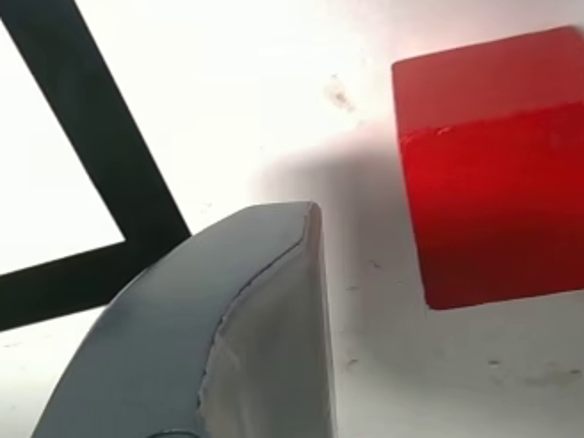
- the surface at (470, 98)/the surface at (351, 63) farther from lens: the surface at (351, 63)
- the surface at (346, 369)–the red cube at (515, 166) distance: 10 centimetres
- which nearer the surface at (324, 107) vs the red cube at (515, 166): the red cube at (515, 166)
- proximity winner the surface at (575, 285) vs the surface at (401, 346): the surface at (575, 285)
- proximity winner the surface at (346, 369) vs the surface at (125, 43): the surface at (125, 43)
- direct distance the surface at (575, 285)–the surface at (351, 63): 7 centimetres
